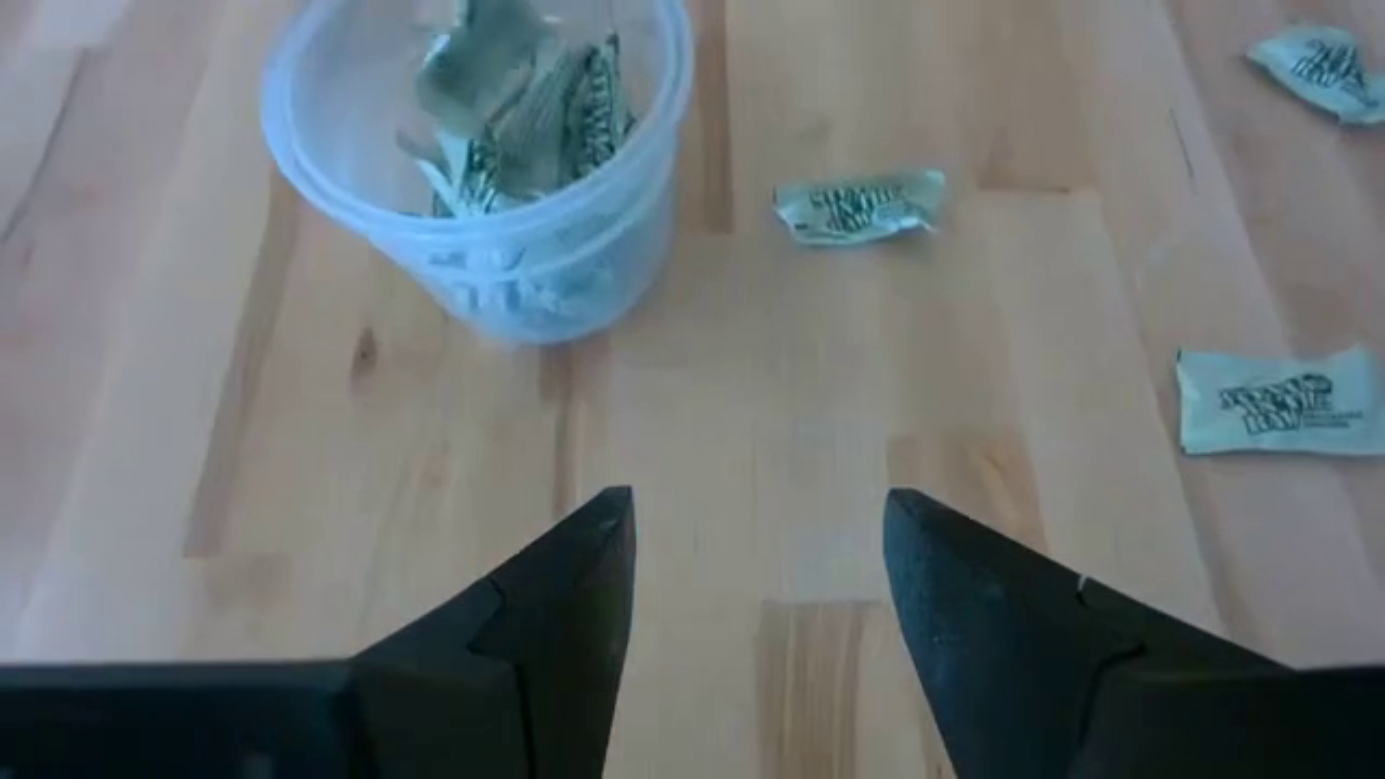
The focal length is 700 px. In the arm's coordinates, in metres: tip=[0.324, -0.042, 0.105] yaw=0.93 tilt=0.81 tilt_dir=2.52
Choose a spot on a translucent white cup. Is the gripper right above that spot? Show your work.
Translucent white cup: at (542, 269)
Going straight down, the gripper lands at: (744, 622)
Error right in the picture ≈ -0.050 m
Error up in the picture ≈ 0.074 m
Picture right, in the arm's axes = (cos(yaw), sin(yaw)) = (cos(0.93), sin(0.93)) = (0.598, 0.802)
Picture up, in the arm's axes = (-sin(yaw), cos(yaw)) = (-0.802, 0.598)
Move = error right × picture right + error up × picture up = -0.050 × (0.598, 0.802) + 0.074 × (-0.802, 0.598) = (-0.089, 0.004) m
New position = tip + move = (0.324, -0.042) + (-0.089, 0.004) = (0.235, -0.038) m
Distance to move = √((-0.089)² + 0.004²) = 0.089 m
Lined up (within 0.02 m)? 0.089 ≥ 0.02, so no
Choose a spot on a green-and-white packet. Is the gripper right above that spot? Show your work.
Green-and-white packet: at (1310, 55)
Going straight down, the gripper lands at: (744, 622)
Error right in the picture ≈ 0.217 m
Error up in the picture ≈ 0.198 m
Picture right, in the arm's axes = (cos(yaw), sin(yaw)) = (cos(0.93), sin(0.93)) = (0.598, 0.802)
Picture up, in the arm's axes = (-sin(yaw), cos(yaw)) = (-0.802, 0.598)
Move = error right × picture right + error up × picture up = 0.217 × (0.598, 0.802) + 0.198 × (-0.802, 0.598) = (-0.029, 0.292) m
New position = tip + move = (0.324, -0.042) + (-0.029, 0.292) = (0.295, 0.250) m
Distance to move = √((-0.029)² + 0.292²) = 0.293 m
Lined up (within 0.02 m)? 0.293 ≥ 0.02, so no
